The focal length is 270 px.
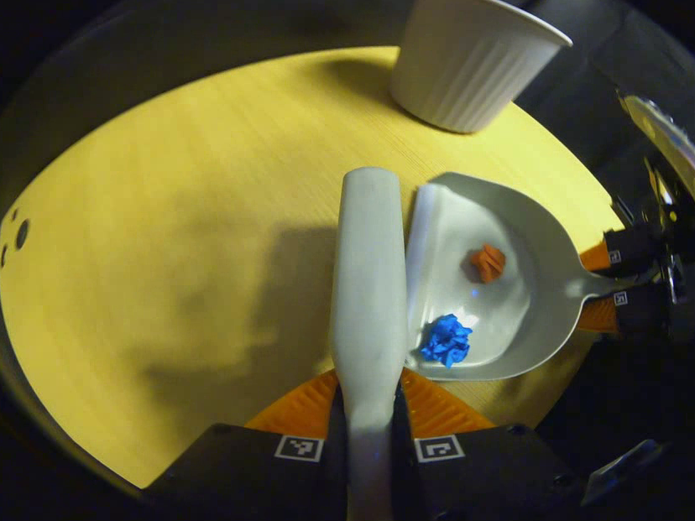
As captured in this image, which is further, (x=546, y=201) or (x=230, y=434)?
(x=546, y=201)

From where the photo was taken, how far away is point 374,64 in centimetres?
37.6

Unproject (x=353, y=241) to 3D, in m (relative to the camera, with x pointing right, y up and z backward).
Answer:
(0.003, 0.010, -0.127)

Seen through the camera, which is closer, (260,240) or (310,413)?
(310,413)

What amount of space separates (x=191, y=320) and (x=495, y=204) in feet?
1.028

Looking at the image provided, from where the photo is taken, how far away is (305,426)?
8.6 cm

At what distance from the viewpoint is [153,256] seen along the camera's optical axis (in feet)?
0.681

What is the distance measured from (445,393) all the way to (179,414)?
0.716 ft

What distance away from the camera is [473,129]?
0.970ft

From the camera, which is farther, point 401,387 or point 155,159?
point 155,159

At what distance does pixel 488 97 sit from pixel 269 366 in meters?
0.382

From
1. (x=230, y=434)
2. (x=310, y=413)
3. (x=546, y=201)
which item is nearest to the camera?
(x=230, y=434)

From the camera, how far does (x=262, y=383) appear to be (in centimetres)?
18.5

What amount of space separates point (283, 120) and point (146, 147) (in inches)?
7.63

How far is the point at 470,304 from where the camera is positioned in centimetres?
22.0

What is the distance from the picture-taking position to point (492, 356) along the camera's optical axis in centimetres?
20.5

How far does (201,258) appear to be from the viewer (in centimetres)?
21.3

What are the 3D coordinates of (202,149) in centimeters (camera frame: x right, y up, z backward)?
(-17.4, 14.5, -25.9)

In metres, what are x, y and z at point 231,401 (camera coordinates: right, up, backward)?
(-0.096, -0.131, -0.176)

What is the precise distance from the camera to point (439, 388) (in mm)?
112

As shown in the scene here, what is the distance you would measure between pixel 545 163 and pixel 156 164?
561 millimetres

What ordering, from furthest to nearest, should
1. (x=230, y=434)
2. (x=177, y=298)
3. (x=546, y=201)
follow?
(x=546, y=201), (x=177, y=298), (x=230, y=434)

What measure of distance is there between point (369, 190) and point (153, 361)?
238 millimetres
